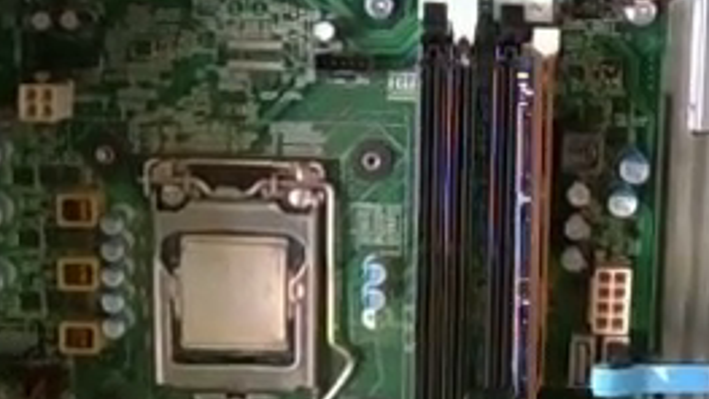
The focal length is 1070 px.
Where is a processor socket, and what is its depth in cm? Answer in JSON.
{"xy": [243, 273], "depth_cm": 29.8}
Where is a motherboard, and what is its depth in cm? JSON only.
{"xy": [195, 246], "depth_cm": 29.7}
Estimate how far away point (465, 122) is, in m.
0.293
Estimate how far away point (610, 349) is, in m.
0.296
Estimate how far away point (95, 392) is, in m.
0.308
